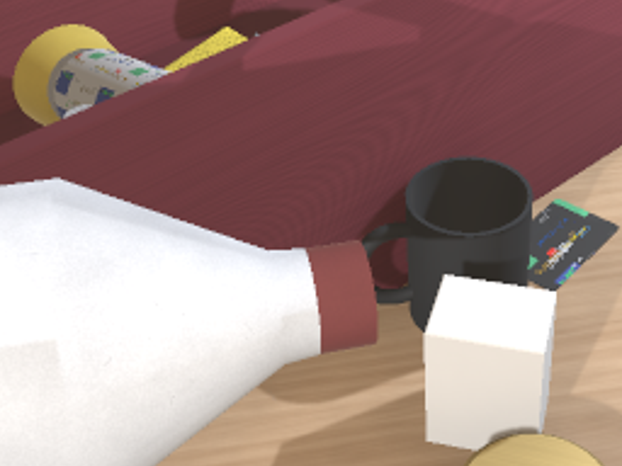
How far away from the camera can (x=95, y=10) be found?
2.948 feet

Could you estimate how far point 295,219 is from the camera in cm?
59.4

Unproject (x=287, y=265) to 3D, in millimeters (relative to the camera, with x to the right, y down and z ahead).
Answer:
(-6, 9, 282)

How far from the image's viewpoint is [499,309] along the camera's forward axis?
1.792 feet

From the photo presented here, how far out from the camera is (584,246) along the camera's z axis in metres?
0.707

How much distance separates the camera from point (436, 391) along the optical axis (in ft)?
1.853

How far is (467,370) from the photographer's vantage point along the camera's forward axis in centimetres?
54.6

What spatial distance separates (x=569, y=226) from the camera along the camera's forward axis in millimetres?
724

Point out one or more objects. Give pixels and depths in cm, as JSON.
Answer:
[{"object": "mug", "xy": [460, 207], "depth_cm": 66.8}, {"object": "card", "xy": [564, 241], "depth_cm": 71.2}]

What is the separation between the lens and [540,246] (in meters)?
0.711
